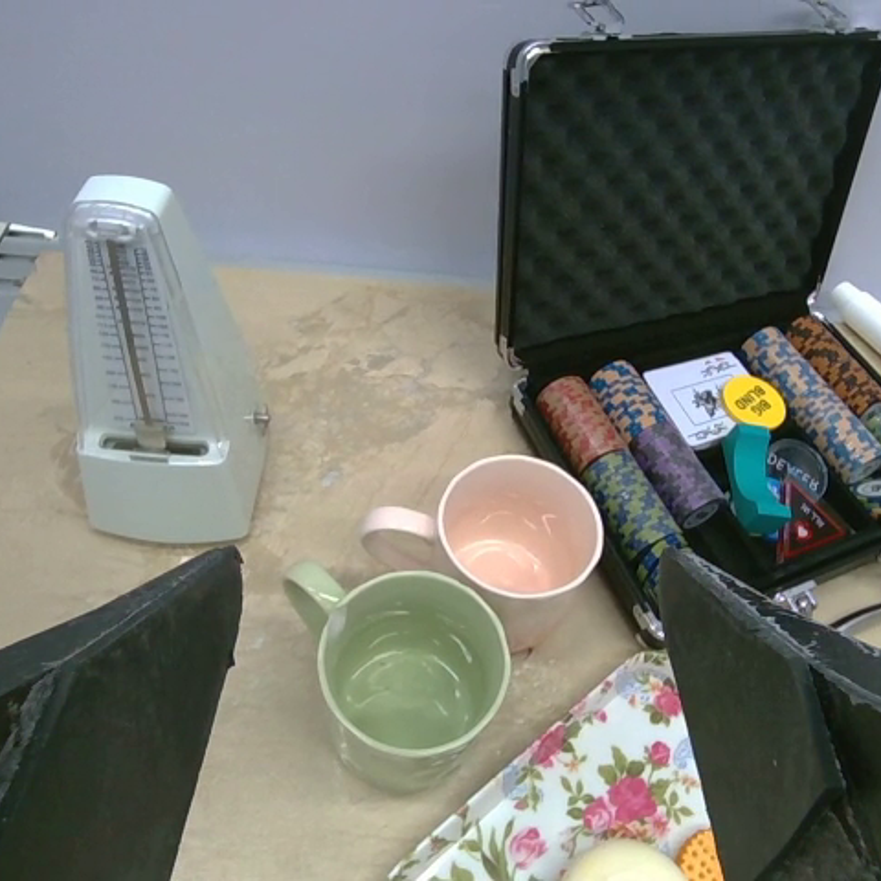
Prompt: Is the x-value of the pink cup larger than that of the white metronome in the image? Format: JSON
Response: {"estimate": "yes"}

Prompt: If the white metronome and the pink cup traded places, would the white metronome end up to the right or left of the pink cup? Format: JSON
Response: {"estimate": "right"}

